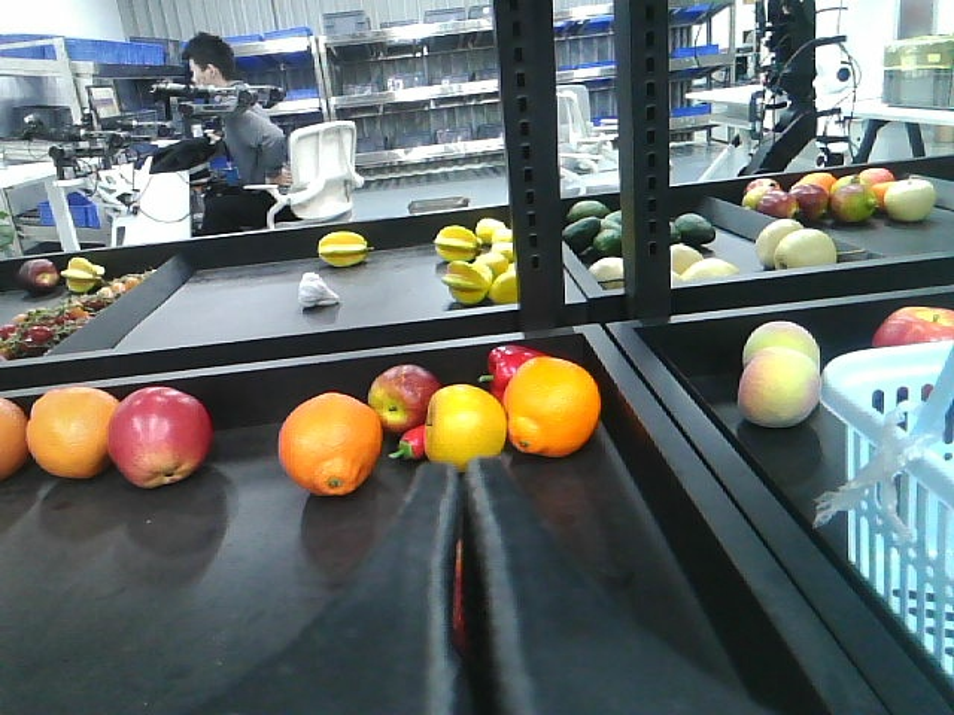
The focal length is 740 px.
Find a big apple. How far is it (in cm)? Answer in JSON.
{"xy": [160, 428], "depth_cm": 70.3}
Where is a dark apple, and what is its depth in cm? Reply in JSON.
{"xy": [398, 393], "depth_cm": 74.7}
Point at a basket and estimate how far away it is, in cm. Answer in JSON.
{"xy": [866, 383], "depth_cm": 49.0}
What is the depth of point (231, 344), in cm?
92.5
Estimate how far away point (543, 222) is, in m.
0.82
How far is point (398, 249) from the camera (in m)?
1.61
